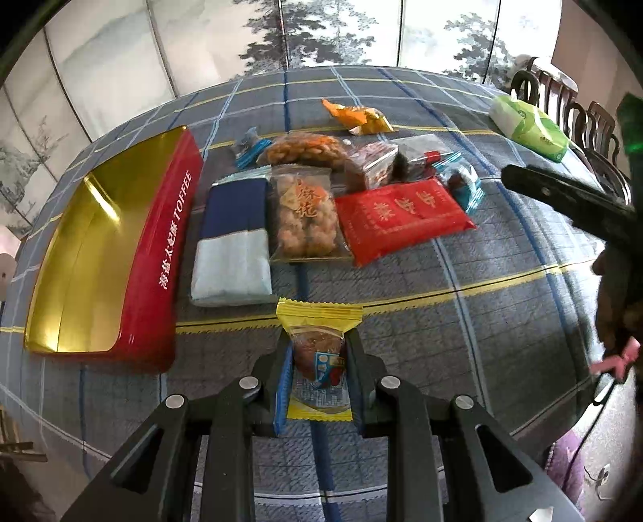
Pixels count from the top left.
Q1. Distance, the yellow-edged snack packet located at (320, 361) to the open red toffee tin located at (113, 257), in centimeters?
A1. Around 22.6 centimeters

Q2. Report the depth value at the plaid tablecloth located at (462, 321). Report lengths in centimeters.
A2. Around 13.9 centimeters

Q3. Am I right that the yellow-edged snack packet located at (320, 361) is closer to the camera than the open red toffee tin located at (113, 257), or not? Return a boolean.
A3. True

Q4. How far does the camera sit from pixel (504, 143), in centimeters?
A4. Around 25.3 centimeters

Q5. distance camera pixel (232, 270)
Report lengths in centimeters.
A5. Around 14.8 centimeters

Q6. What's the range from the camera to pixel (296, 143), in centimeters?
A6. Around 20.6 centimeters

